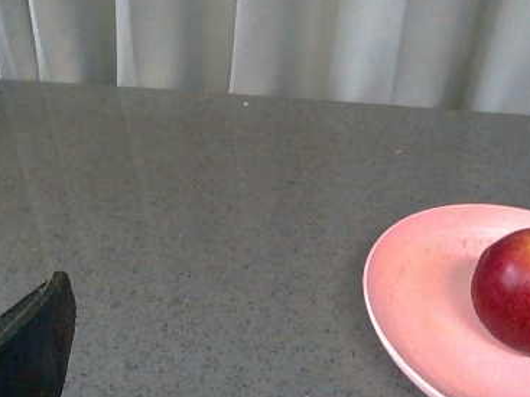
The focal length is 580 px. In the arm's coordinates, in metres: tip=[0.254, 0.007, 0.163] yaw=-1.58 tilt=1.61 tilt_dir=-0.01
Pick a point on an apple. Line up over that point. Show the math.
Apple: pixel (516, 267)
Where the gripper would land: below the picture
Error right in the picture ≈ 0.163 m
Error up in the picture ≈ 0.212 m
Picture right, in the arm's axes = (cos(yaw), sin(yaw)) = (cos(-1.58), sin(-1.58)) = (-0.009, -1.000)
Picture up, in the arm's axes = (-sin(yaw), cos(yaw)) = (1.000, -0.009)
Move = error right * picture right + error up * picture up = 0.163 * (-0.009, -1.000) + 0.212 * (1.000, -0.009) = (0.211, -0.165) m
New position = tip + move = (0.254, 0.007) + (0.211, -0.165) = (0.465, -0.158) m
Distance to move = sqrt(0.211^2 + (-0.165)^2) = 0.268 m
Lined up to begin with (within 0.02 m)? 0.268 >= 0.02, so no
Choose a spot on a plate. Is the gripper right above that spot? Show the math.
Plate: pixel (419, 264)
Where the gripper would land: below the picture
Error right in the picture ≈ 0.132 m
Error up in the picture ≈ 0.290 m
Picture right, in the arm's axes = (cos(yaw), sin(yaw)) = (cos(-1.58), sin(-1.58)) = (-0.009, -1.000)
Picture up, in the arm's axes = (-sin(yaw), cos(yaw)) = (1.000, -0.009)
Move = error right * picture right + error up * picture up = 0.132 * (-0.009, -1.000) + 0.290 * (1.000, -0.009) = (0.289, -0.135) m
New position = tip + move = (0.254, 0.007) + (0.289, -0.135) = (0.543, -0.128) m
Distance to move = sqrt(0.289^2 + (-0.135)^2) = 0.319 m
Lined up (within 0.02 m)? 0.319 >= 0.02, so no
